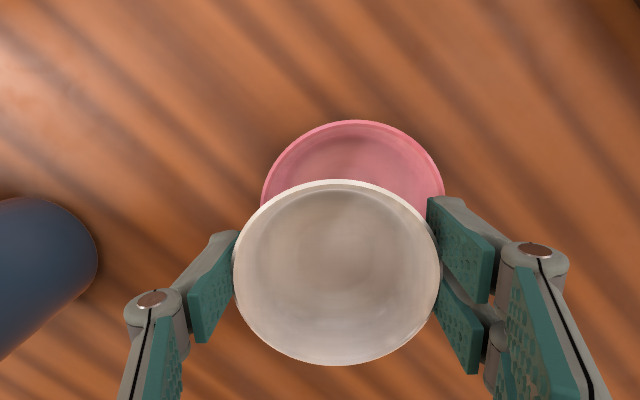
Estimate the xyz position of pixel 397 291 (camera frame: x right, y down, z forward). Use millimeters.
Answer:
(34, 40, 140)

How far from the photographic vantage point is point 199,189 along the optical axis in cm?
20.5

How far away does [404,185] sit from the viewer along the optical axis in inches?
7.57

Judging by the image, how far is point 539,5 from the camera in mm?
176

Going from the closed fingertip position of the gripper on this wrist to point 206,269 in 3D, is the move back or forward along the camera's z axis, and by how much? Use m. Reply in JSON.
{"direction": "back", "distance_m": 0.021}

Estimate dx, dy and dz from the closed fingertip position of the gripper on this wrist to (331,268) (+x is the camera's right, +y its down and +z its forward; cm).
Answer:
(-0.1, 0.5, 1.5)

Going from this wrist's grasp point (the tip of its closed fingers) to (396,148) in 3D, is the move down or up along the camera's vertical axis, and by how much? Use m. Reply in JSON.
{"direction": "up", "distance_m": 0.053}

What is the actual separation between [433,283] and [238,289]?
0.07 m

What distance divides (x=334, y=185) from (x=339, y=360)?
0.07 m

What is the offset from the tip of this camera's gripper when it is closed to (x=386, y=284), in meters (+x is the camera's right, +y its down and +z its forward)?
(0.024, 0.012, 0.014)

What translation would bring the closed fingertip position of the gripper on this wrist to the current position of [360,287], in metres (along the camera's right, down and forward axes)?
(0.012, 0.014, 0.017)

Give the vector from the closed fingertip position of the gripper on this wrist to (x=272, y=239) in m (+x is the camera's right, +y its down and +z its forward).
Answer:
(-0.026, -0.008, 0.008)

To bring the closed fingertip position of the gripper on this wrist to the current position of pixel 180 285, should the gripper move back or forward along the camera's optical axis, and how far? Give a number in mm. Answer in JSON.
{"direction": "back", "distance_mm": 28}

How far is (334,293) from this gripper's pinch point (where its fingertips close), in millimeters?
26

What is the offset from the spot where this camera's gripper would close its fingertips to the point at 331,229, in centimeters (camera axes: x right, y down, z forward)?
(-0.1, -1.2, 0.9)

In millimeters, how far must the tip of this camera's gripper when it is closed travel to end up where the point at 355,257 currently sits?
16

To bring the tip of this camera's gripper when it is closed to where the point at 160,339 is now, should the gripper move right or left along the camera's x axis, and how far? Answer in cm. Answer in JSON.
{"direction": "left", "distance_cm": 4.4}

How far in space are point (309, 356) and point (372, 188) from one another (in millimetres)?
76

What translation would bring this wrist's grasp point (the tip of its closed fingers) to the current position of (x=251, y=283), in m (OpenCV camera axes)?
(-0.034, 0.009, 0.004)

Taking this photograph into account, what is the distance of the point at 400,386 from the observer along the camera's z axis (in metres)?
0.25
